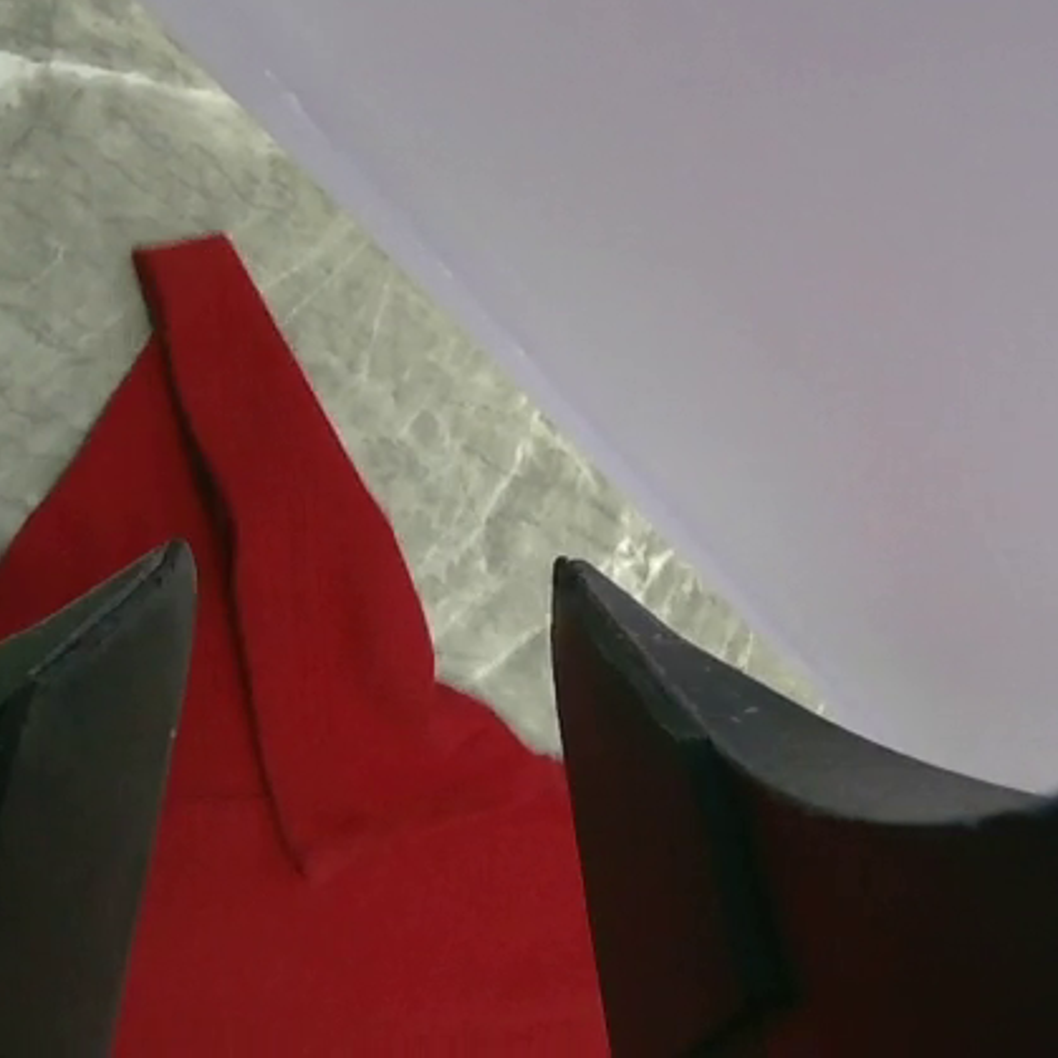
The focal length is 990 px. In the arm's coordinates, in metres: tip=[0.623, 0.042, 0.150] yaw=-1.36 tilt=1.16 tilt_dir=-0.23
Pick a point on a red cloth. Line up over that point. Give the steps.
Red cloth: at (367, 887)
Where the gripper would land: (29, 561)
Error right in the picture ≈ 0.108 m
Error up in the picture ≈ -0.098 m
Picture right, in the arm's axes = (cos(yaw), sin(yaw)) = (cos(-1.36), sin(-1.36)) = (0.209, -0.978)
Picture up, in the arm's axes = (-sin(yaw), cos(yaw)) = (0.978, 0.209)
Move = error right · picture right + error up · picture up = 0.108 · (0.209, -0.978) + (-0.098) · (0.978, 0.209) = (-0.073, -0.126) m
New position = tip + move = (0.623, 0.042) + (-0.073, -0.126) = (0.550, -0.084) m
Distance to move = √((-0.073)² + (-0.126)²) = 0.146 m
Lined up already (within 0.02 m)? 0.146 ≥ 0.02, so no
